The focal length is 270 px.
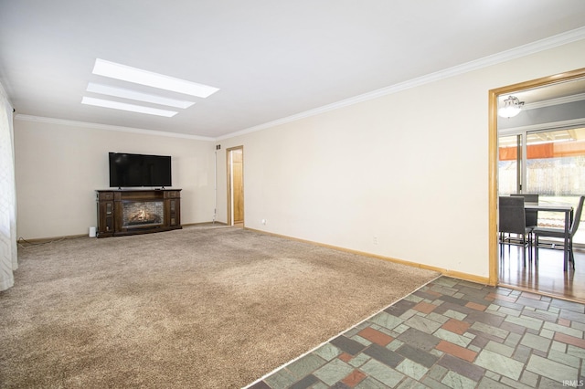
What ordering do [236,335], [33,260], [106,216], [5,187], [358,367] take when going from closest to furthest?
[358,367]
[236,335]
[5,187]
[33,260]
[106,216]

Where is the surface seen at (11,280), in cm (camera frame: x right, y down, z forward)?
(-316, 97, 302)

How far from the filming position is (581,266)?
142 inches

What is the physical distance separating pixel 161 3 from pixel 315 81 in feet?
6.76

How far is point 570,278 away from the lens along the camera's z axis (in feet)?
10.3

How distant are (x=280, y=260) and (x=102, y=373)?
2584 mm

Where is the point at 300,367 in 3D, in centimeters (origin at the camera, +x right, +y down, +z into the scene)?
(5, 108, 168)

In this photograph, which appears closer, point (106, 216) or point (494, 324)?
point (494, 324)

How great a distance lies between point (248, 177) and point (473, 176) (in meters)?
4.81

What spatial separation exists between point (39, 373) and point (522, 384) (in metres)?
2.82

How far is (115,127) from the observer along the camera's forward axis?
20.6 ft

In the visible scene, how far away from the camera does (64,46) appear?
264 cm

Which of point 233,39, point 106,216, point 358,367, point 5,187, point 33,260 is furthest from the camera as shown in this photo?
point 106,216

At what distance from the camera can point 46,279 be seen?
3252mm

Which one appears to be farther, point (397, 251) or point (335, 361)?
point (397, 251)

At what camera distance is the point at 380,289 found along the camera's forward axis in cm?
288

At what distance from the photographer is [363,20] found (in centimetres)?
227

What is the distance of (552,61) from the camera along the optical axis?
265 centimetres

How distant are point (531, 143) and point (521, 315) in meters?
4.28

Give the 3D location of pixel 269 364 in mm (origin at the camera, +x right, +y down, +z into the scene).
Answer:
(-147, 1072, 1690)

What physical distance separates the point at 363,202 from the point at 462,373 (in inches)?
110

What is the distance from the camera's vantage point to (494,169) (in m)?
2.99
